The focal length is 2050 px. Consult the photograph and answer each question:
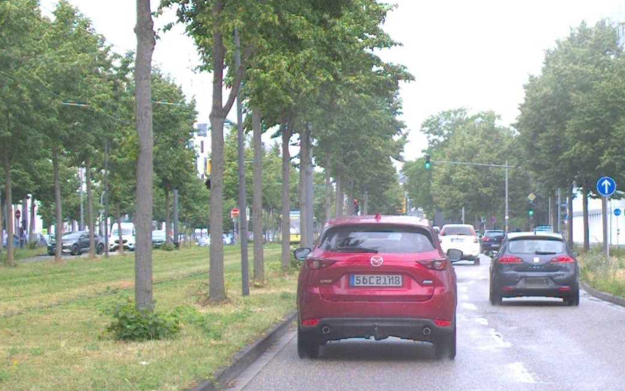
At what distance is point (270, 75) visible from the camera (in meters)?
42.2

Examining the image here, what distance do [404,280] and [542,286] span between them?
17.1 m

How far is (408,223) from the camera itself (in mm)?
22700

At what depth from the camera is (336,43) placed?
44198mm

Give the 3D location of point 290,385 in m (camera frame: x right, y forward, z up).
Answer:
(-0.21, 19.56, -1.81)

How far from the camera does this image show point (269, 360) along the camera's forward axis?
22.6 m

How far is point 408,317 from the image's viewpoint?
22.3 metres

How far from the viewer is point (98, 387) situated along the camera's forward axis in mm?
17367

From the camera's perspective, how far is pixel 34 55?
67796mm

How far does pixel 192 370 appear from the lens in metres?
18.5

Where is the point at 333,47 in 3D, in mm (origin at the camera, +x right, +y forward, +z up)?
(463, 46445, 3322)

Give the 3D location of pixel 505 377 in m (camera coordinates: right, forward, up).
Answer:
(1.97, 20.85, -1.85)

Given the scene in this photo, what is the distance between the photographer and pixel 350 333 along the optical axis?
885 inches
